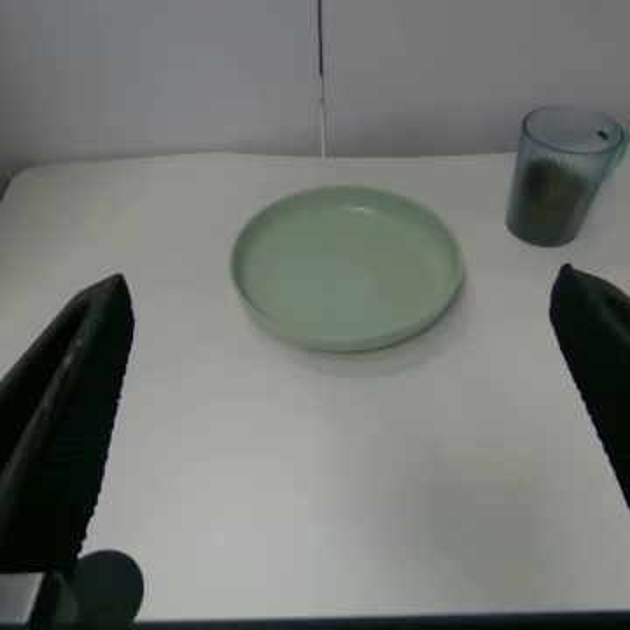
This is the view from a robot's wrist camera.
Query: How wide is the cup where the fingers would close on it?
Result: Roughly 0.074 m.
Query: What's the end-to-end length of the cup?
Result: That's around 0.129 m.
